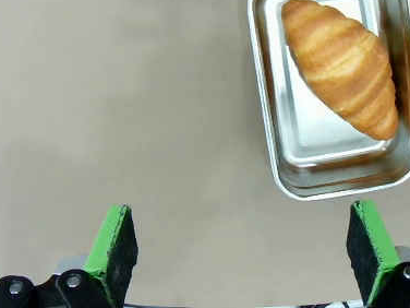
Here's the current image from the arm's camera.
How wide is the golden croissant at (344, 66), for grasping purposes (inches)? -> 2.7 in
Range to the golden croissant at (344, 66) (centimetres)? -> 29.3 cm
